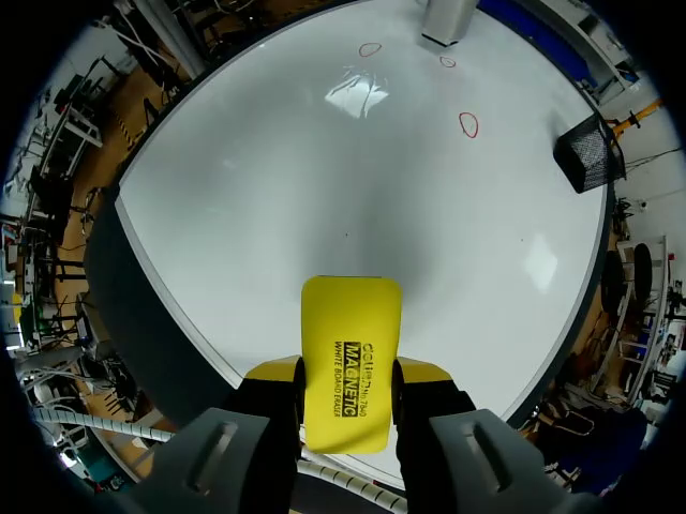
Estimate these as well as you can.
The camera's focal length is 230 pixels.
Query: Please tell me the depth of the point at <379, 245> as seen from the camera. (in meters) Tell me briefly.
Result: 0.18 m, roughly.
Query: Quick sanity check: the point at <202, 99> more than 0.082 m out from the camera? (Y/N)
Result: Y
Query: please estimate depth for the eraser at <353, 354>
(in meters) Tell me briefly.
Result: Estimated at 0.10 m.
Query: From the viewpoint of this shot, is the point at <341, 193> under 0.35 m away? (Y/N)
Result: Y
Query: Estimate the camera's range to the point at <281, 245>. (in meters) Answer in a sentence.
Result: It's 0.18 m away.
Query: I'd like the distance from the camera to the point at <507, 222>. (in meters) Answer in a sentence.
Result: The camera is 0.18 m from the point at <507, 222>.
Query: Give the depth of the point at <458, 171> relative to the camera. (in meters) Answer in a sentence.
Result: The point at <458, 171> sits about 0.18 m away.
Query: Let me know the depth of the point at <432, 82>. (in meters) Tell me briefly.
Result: 0.19 m.
